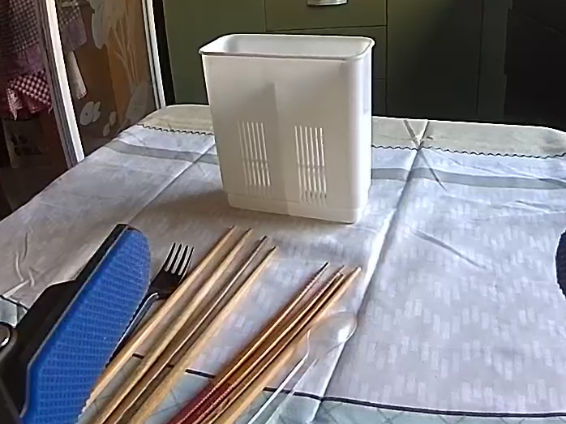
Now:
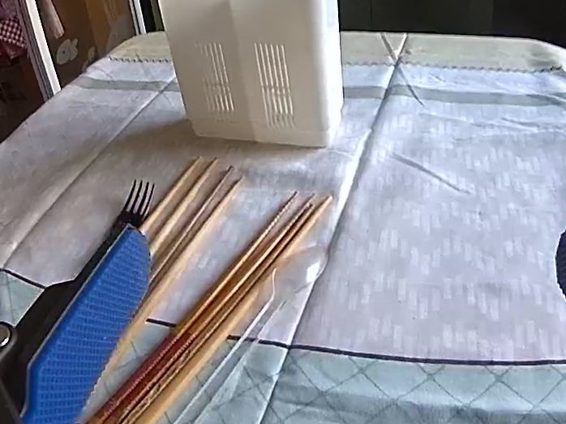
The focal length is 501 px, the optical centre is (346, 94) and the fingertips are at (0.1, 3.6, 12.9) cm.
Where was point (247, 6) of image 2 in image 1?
[290, 91]
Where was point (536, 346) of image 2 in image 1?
[546, 402]
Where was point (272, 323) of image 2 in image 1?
[306, 378]
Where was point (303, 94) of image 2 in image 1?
[337, 174]
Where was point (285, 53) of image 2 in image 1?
[323, 136]
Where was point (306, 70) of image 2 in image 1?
[341, 152]
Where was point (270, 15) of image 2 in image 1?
[311, 101]
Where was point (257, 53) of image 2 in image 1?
[296, 135]
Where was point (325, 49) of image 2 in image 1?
[359, 134]
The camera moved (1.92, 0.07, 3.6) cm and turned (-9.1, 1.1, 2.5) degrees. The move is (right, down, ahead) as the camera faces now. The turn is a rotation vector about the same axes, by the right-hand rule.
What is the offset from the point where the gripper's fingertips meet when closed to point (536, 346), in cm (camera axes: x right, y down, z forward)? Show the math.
Match in image 1: (546, 402)
Lens distortion: too large to triangulate
Depth by eye ≈ 23.9 cm
Right of the camera ≈ 10.6 cm
Down from the camera ≈ 14.1 cm
From the fingertips = (right, down, depth) − fingertips = (10.6, 14.1, 23.9) − (0.1, 3.6, 12.9) = (10.5, 10.5, 11.0) cm
Would closing now pinch that exact spot? no
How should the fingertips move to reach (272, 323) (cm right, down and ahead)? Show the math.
Match in image 1: (306, 378)
Lens distortion: too large to triangulate
Depth by eye ≈ 26.8 cm
Right of the camera ≈ -4.3 cm
Down from the camera ≈ 13.4 cm
From the fingertips = (right, down, depth) − fingertips = (-4.3, 13.4, 26.8) − (0.1, 3.6, 12.9) = (-4.4, 9.8, 13.9) cm
Would closing now pinch that exact spot? no
